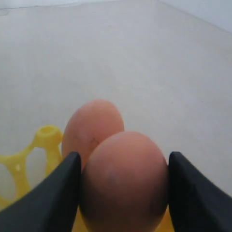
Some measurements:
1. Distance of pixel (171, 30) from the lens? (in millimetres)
approx. 486 mm
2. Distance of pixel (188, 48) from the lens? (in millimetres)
approx. 414 mm
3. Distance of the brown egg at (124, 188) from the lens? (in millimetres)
approx. 97 mm
